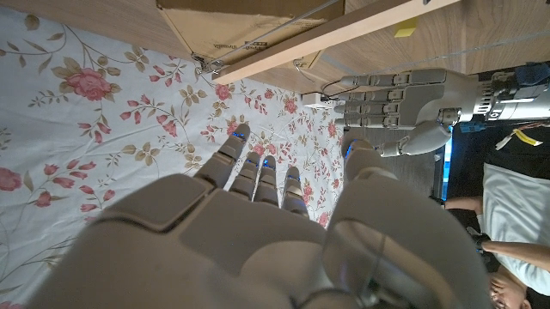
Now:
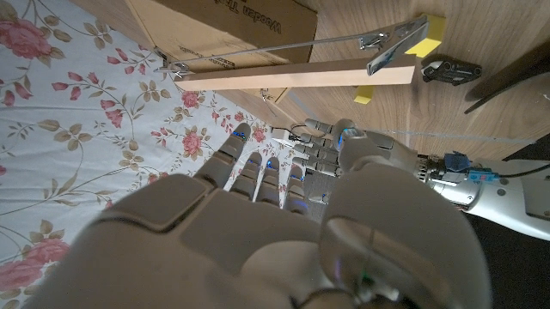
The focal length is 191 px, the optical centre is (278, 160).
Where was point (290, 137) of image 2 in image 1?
[322, 99]
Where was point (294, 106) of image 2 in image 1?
[324, 65]
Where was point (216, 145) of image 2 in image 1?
[254, 128]
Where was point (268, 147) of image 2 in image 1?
[302, 115]
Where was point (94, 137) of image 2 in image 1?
[161, 150]
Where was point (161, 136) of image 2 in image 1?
[209, 134]
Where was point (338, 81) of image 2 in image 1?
[383, 23]
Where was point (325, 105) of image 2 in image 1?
[358, 52]
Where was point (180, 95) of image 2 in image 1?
[213, 91]
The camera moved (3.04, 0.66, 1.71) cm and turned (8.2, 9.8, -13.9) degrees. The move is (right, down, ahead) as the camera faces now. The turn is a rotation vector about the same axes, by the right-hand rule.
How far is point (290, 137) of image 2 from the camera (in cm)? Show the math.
Match in image 1: (322, 99)
Lens distortion: small
Without the rotation = (322, 99) rotated by (-8.2, -9.8, 13.9) degrees = (297, 137)
Disparity in x = 297 - 290 = 7 px, too small to triangulate
Depth by eye: about 85.7 cm
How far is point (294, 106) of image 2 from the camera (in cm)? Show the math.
Match in image 1: (324, 65)
Lens distortion: small, but non-square pixels can throw off triangulation
Depth by eye: about 55.4 cm
